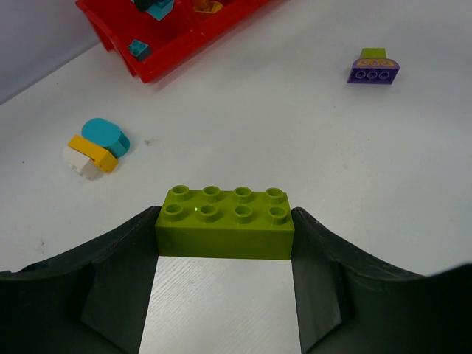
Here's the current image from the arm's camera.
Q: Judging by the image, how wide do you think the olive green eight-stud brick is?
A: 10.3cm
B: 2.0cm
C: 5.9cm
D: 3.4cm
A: D: 3.4cm
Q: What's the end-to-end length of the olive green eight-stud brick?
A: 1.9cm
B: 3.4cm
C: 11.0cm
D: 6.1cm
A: D: 6.1cm
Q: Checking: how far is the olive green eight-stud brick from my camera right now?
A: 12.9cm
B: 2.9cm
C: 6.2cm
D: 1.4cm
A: A: 12.9cm
